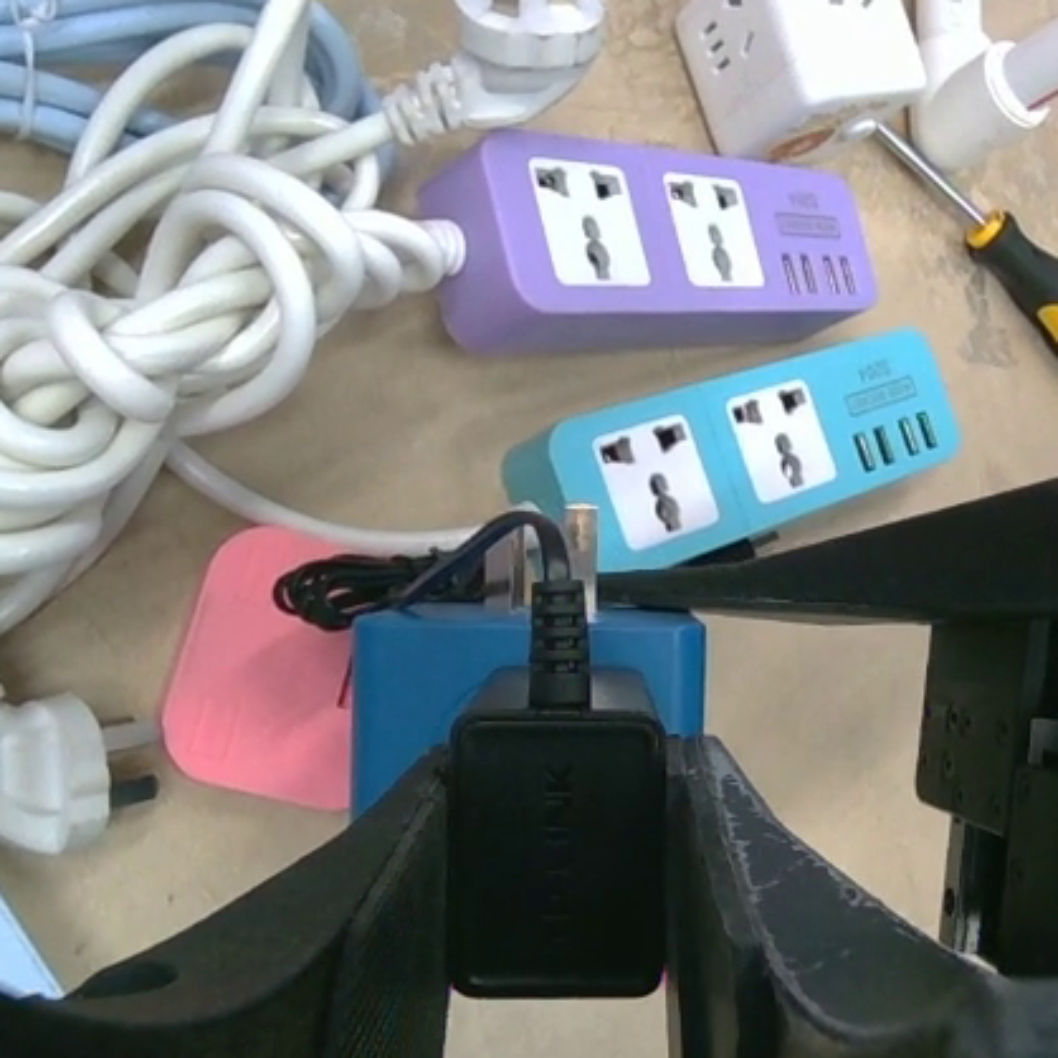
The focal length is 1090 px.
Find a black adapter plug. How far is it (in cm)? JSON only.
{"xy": [558, 768], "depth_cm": 13.1}
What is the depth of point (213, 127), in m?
0.232
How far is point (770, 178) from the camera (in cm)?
34.3
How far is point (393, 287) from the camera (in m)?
0.239
